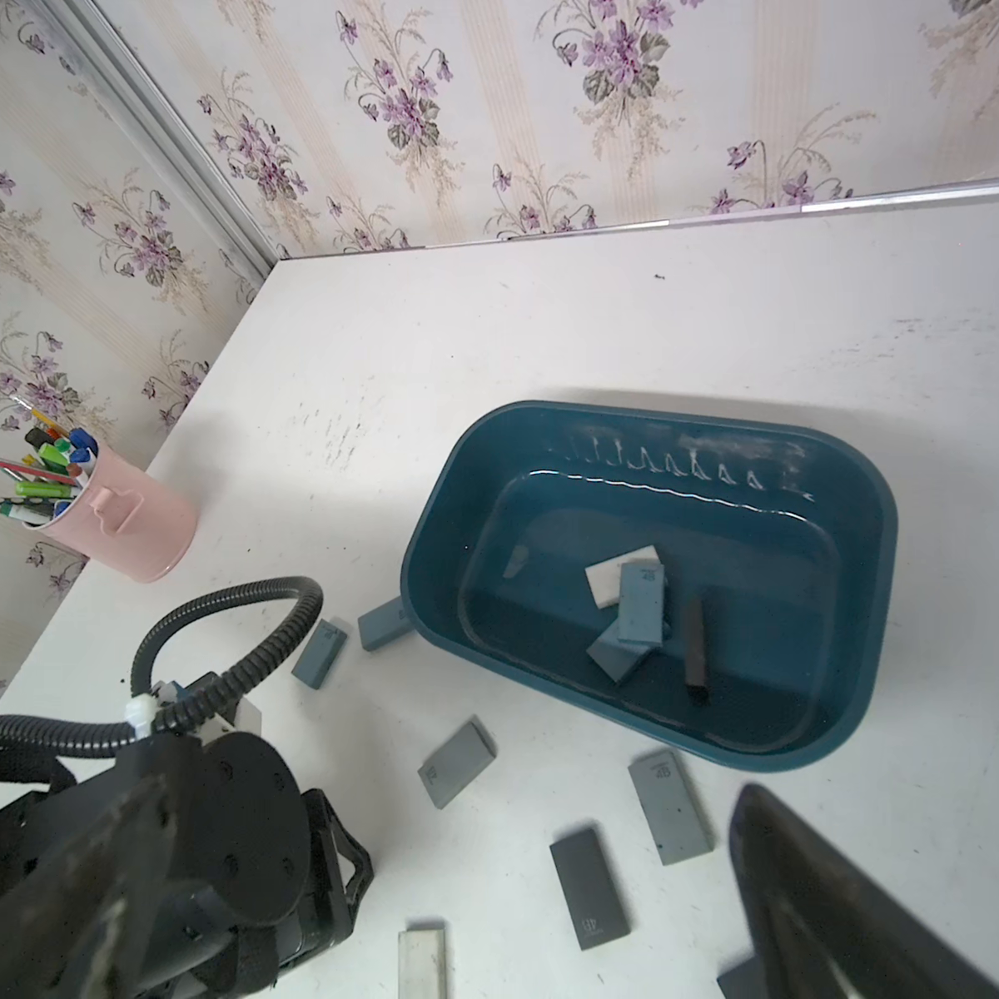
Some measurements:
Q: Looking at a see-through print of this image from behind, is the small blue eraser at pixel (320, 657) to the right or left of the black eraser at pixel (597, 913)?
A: right
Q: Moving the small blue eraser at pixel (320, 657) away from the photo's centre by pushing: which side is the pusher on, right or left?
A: right
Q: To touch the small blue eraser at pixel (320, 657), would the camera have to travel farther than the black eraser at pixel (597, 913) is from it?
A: yes
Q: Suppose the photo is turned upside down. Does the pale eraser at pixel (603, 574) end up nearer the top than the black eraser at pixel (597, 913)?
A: no
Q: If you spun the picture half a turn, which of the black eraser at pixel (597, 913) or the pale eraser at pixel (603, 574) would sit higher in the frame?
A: the black eraser
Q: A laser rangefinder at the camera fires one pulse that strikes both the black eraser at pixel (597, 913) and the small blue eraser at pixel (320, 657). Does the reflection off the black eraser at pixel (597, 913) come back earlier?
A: yes
